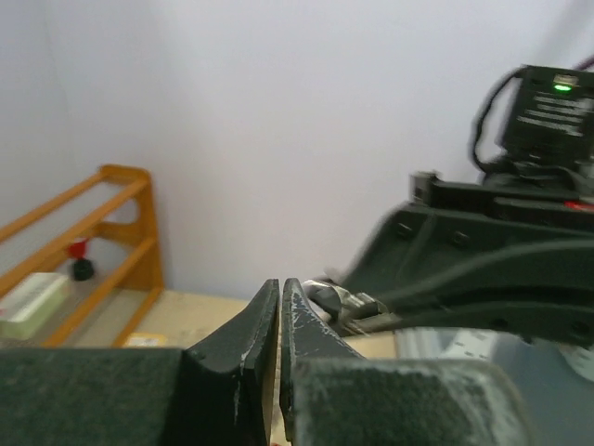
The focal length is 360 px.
Question: what depth is pixel (474, 100) at
Reply in plain English.
Answer: I'd say 629 millimetres.

Question: Not the pixel distance, the real one: how far is pixel (181, 330) from pixel (145, 272)? Reply in plain English.
Answer: 163 millimetres

Question: What's the depth to pixel (559, 261)? Reply in plain English.
Answer: It's 150 millimetres away.

Question: Please report the distance between the lens and pixel (390, 154). Reply in plain English.
Answer: Approximately 689 millimetres.

Question: How far does the camera sit from pixel (349, 335)? Reply in plain English.
Answer: Its depth is about 156 millimetres.

Question: Can you tell how far pixel (145, 272) is from the camera? Reply in plain English.
Answer: 819 millimetres, roughly.

Question: Distance between pixel (96, 53) and pixel (474, 100) please
Reply in plain English.
Answer: 704 millimetres

Question: Please tell me the depth of pixel (181, 330) as seen from the camera. Reply in plain English.
Answer: Estimated at 762 millimetres.

